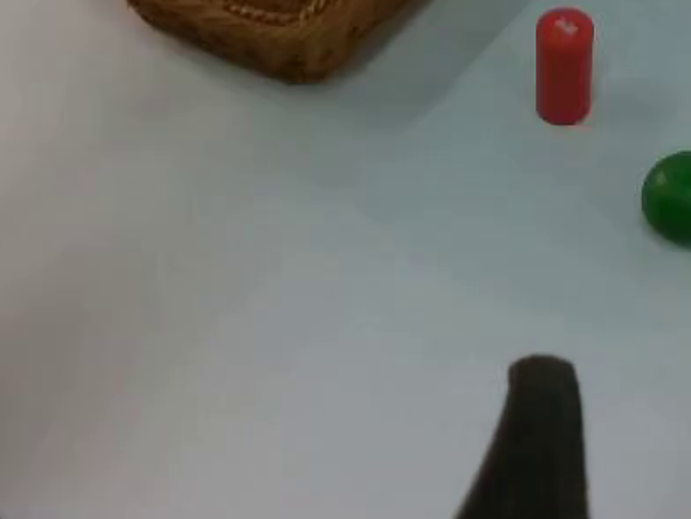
Input: What's the distance from my viewpoint to the ball (cm)? Leave out the unit.
Output: 48.3
Input: Ignore everything else; how wide is the cylinder (cm)? Leave out the unit.
Output: 2.8
Input: Guess how far the cylinder is from the lens. In cm, please. Leave out the unit.
Output: 52.8
Input: Work out how far the basket is from the camera's viewpoint. In cm, please. Leave out the unit.
Output: 54.7
